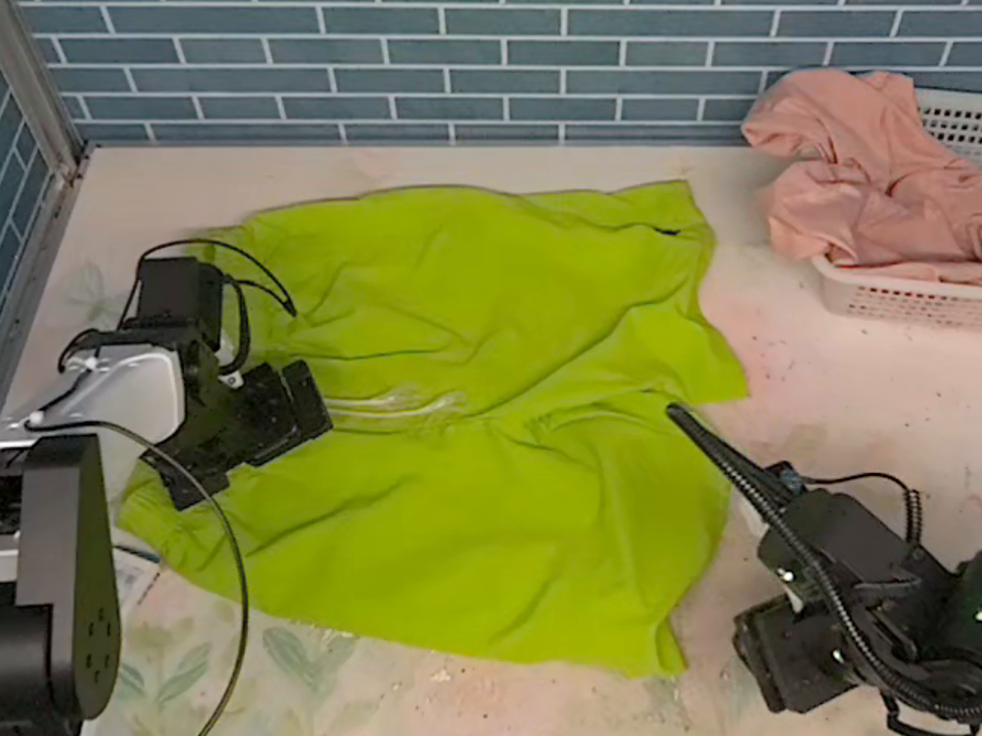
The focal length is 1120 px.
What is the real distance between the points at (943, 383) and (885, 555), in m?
0.47
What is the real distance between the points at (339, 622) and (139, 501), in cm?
19.5
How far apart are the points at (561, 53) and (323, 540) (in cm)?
56.2
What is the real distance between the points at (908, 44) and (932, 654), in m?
0.76
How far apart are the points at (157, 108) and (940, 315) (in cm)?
86.0
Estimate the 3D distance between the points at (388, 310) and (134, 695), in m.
0.39
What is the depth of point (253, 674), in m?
0.87
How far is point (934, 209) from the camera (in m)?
1.16
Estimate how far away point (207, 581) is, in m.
0.92
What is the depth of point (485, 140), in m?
1.28
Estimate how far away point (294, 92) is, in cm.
123.6
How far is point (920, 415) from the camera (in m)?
1.03
